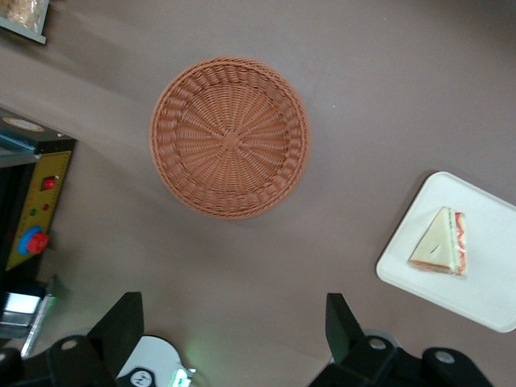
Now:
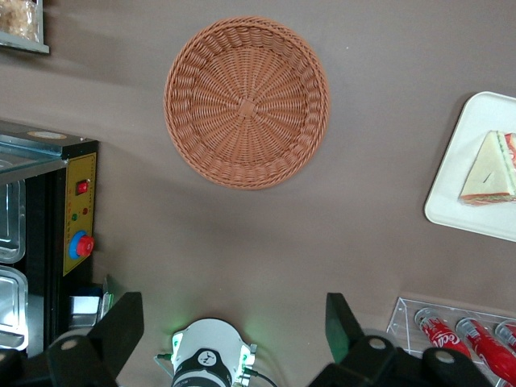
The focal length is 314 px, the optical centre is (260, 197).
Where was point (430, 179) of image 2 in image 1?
[386, 239]
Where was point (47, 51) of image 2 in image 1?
[43, 42]
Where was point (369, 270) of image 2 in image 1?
[316, 314]
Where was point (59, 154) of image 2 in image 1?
[32, 148]
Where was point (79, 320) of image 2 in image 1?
[11, 318]
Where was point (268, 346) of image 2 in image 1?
[206, 373]
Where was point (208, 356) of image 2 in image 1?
[143, 377]
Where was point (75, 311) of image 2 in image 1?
[9, 308]
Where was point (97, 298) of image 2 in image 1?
[37, 298]
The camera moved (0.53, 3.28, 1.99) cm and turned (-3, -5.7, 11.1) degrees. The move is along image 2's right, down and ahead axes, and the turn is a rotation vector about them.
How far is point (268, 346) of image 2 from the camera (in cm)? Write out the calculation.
In image 1: (206, 373)
Lens distortion: small
With the camera's turn undone = (206, 373) rotated by (3, 5.7, -11.1) degrees = (271, 355)
Disparity in y = 355 - 346 = 9 px, too small to triangulate
Depth by eye ~ 74.9 cm
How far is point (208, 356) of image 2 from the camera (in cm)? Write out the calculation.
In image 1: (143, 377)
Lens distortion: small
With the camera's turn undone = (143, 377) rotated by (3, 5.7, -11.1) degrees = (213, 367)
Disparity in y = 367 - 356 = 11 px
Pixels from centre = 367 - 197 = 170 px
Depth = (focal length * move down - pixels from centre * move ahead) / disparity = (314 * 3.28 - 170 * 1.99) / 11 = (1029.92 - 338.3) / 11 = 691.62 / 11 = 62.9 cm
